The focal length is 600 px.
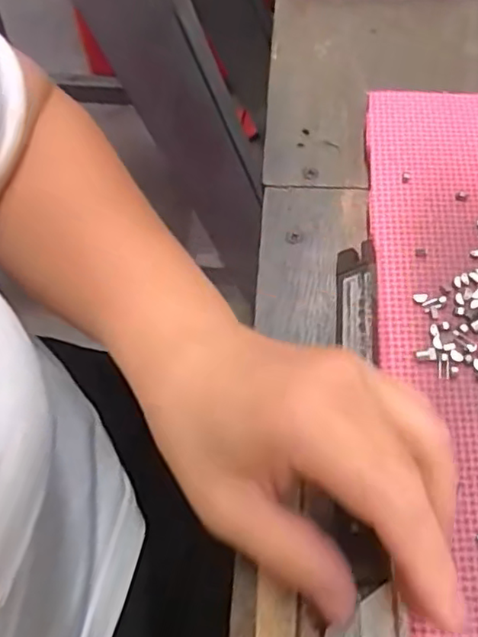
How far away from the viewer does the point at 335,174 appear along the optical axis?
34.6 centimetres

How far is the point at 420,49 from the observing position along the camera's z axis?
0.388m

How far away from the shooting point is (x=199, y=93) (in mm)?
689

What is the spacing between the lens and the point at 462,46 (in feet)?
1.245

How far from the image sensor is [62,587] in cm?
35.5

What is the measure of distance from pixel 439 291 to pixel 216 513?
0.151 meters

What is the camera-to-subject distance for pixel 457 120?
1.108 ft

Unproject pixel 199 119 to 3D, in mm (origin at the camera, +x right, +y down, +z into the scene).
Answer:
(-39, -234, 711)

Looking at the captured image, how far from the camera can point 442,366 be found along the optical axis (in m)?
0.273

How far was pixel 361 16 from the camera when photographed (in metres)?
0.408

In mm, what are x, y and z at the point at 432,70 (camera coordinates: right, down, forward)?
(134, -170, 385)

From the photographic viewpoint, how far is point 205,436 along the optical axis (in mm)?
218

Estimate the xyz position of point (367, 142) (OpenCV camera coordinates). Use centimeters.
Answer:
(7.8, -10.4, 34.0)
